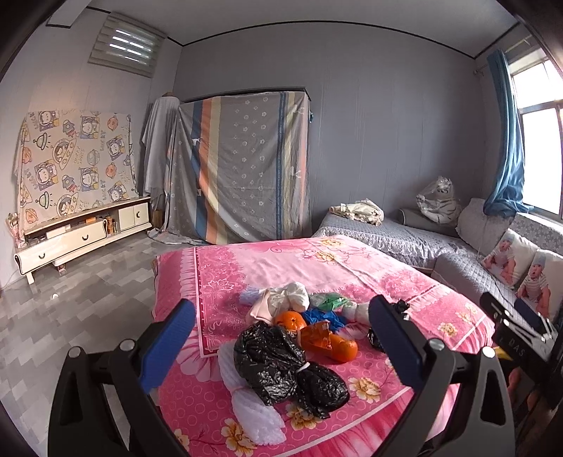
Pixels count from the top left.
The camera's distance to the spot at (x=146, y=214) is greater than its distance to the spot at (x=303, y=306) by 6.7 feet.
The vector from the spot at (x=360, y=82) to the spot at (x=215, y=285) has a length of 8.5 feet.
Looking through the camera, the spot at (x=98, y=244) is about 5.5 feet away.
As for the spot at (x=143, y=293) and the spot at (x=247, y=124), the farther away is the spot at (x=247, y=124).
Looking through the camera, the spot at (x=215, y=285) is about 1.6 feet away.
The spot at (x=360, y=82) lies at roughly 6.2 feet from the camera.
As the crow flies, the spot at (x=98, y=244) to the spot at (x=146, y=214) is 2.7 feet.
